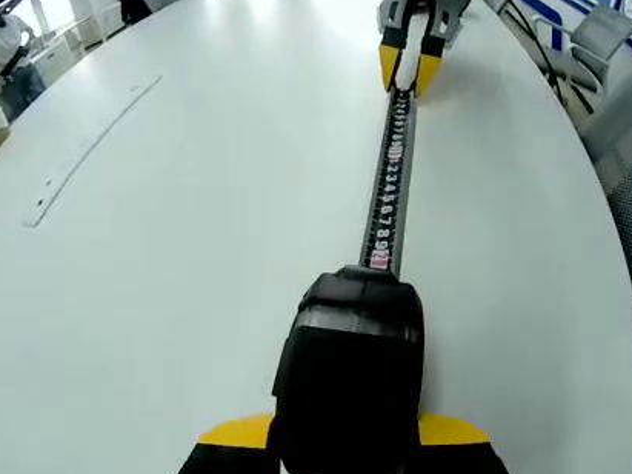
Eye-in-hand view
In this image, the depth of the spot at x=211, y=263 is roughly 21.5 centimeters.
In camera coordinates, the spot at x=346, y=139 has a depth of 27.9 centimeters.
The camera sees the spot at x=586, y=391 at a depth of 13.4 centimeters.
